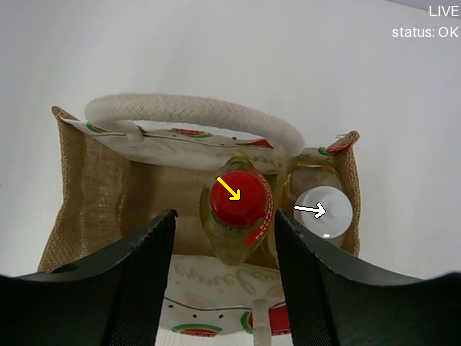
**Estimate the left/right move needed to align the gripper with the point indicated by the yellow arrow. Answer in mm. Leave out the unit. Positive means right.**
7

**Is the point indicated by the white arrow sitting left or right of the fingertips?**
right

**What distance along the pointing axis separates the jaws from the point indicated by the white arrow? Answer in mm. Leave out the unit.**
5

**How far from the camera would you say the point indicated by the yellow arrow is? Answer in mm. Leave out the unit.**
139

